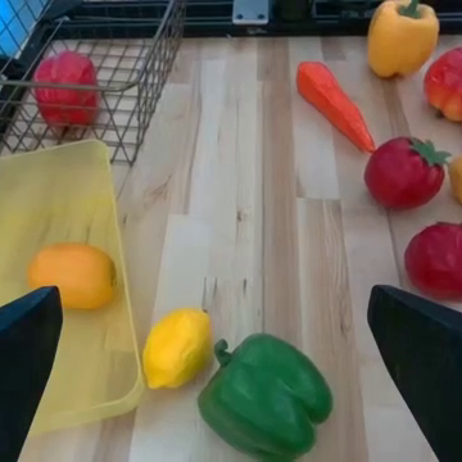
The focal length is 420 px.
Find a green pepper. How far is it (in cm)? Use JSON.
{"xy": [267, 394], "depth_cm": 26.4}
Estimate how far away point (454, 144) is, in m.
0.456
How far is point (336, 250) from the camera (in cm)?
39.5
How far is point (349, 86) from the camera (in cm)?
52.4
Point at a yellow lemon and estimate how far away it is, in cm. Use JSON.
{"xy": [176, 347], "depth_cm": 31.3}
